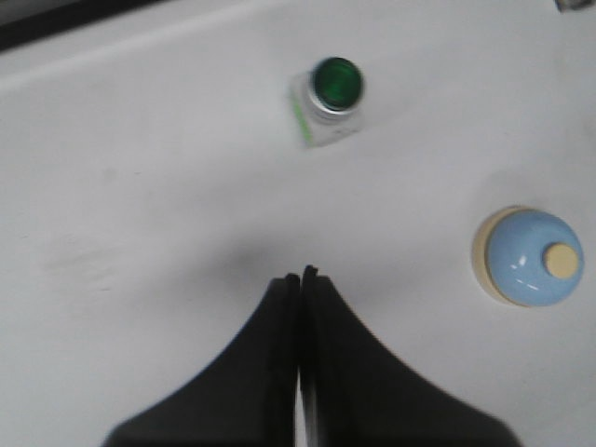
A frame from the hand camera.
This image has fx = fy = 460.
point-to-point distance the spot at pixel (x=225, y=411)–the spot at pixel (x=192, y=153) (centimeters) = 23
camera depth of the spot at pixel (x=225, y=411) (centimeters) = 6
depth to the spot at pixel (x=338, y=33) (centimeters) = 29
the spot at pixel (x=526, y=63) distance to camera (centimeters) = 31
